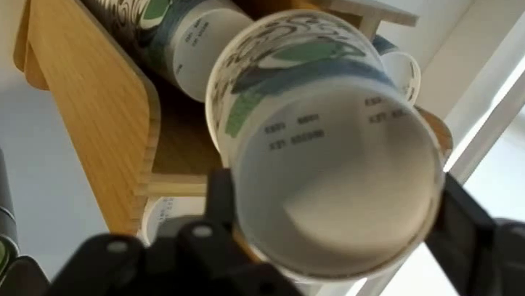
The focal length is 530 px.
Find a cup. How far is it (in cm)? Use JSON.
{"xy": [323, 138], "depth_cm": 14.8}
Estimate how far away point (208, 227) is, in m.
0.124
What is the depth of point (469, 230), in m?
0.132
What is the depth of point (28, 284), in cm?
51.9
